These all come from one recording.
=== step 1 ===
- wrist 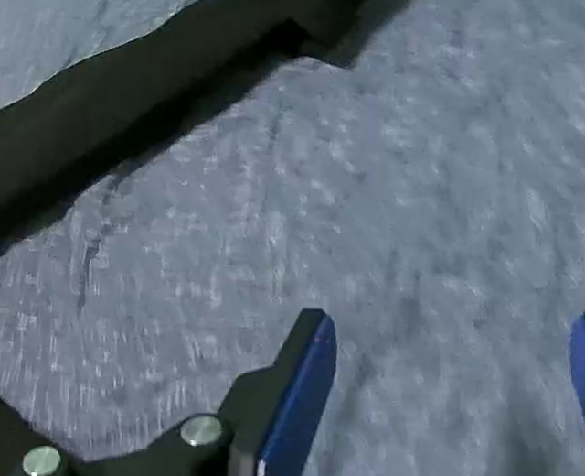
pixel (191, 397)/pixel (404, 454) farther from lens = Pixel (191, 397).
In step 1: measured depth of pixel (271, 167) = 32 cm.
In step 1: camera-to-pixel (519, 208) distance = 26 cm.
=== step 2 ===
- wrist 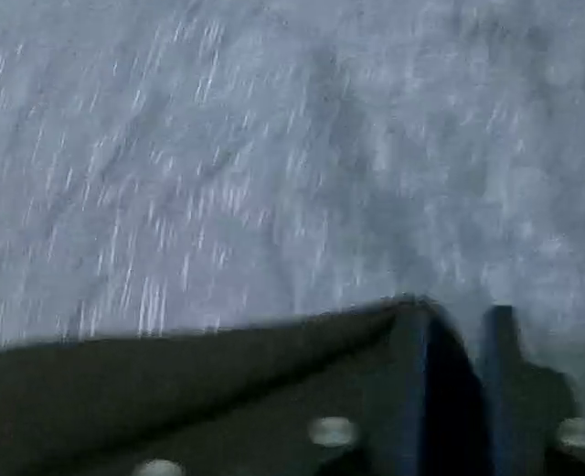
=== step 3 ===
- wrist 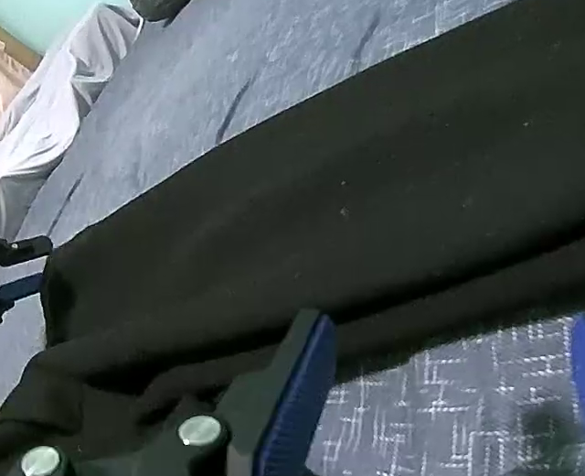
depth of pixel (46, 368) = 36 cm.
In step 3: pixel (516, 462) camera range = 14 cm.
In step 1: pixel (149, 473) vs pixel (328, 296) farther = Pixel (328, 296).
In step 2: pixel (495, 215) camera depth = 22 cm.
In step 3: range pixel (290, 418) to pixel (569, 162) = 11 cm.
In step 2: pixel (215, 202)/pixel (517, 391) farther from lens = Pixel (215, 202).
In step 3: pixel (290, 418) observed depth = 9 cm.
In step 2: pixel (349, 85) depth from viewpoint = 25 cm.
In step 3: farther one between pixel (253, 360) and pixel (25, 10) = Pixel (25, 10).
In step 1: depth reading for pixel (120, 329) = 31 cm.
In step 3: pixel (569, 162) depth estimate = 15 cm.
